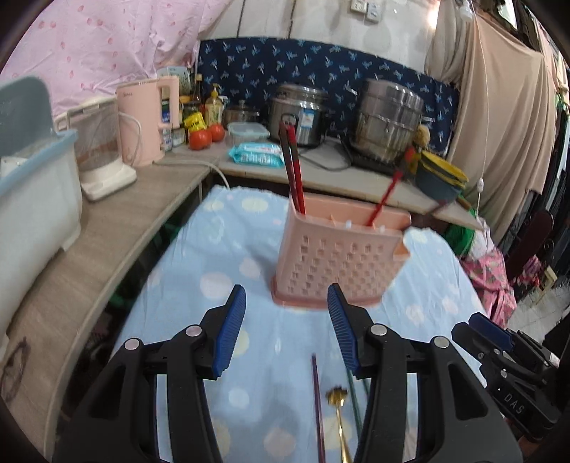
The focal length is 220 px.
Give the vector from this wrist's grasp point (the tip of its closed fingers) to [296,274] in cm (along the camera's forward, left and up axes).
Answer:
(14.4, -1.3, -2.1)

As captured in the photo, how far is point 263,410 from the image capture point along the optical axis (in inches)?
7.20

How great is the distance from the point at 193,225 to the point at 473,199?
1532 millimetres

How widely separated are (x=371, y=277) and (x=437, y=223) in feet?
2.32

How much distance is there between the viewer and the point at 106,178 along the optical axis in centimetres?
36.8

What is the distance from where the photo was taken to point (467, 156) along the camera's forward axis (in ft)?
2.80

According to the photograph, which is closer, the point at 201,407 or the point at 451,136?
the point at 201,407

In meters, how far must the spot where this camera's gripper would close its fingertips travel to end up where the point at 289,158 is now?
0.16

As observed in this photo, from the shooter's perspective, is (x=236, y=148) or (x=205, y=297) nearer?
(x=205, y=297)

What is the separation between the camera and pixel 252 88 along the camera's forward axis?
37.99 inches

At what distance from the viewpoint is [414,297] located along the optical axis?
35.0cm

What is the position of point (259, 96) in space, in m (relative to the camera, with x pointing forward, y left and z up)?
(0.994, 0.140, 0.706)

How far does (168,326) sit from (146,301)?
0.179 feet

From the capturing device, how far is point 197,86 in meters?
0.81

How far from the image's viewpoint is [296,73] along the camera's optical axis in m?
0.89

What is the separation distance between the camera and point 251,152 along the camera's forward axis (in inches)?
24.88

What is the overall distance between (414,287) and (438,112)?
1.03 meters

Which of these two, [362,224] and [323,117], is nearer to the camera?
[362,224]

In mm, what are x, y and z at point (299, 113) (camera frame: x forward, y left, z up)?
(759, -54, 455)

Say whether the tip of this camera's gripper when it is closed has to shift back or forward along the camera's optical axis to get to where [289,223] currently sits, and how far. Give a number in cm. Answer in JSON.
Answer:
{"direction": "forward", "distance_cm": 11.7}

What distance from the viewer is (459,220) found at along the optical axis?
0.64 meters

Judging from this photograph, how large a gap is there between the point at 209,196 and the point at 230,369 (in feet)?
1.30

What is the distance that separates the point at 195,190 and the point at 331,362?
0.48m

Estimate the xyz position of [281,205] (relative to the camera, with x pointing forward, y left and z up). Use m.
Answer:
(0.513, 0.009, 0.060)

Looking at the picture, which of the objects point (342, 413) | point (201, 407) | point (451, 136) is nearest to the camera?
point (201, 407)

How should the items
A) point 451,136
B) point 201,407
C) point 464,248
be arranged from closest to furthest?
point 201,407 < point 464,248 < point 451,136

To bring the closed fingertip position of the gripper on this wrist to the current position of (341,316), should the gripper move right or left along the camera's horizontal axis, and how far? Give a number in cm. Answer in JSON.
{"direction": "right", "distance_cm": 2.5}
